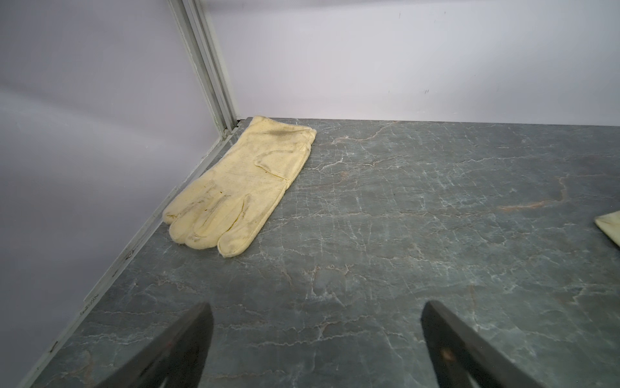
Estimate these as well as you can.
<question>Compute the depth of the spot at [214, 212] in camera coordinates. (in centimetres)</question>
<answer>The depth is 26.1 centimetres.</answer>
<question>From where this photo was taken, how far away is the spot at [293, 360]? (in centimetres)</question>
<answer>Close to 16.8 centimetres.</answer>
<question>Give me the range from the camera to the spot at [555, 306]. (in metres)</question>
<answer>Its depth is about 0.179 metres.</answer>
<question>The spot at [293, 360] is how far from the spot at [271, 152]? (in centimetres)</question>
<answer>About 25.3 centimetres apart.</answer>
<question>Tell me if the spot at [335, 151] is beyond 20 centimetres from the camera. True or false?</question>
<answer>True.</answer>
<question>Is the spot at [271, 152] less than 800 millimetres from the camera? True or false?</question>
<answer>True.</answer>
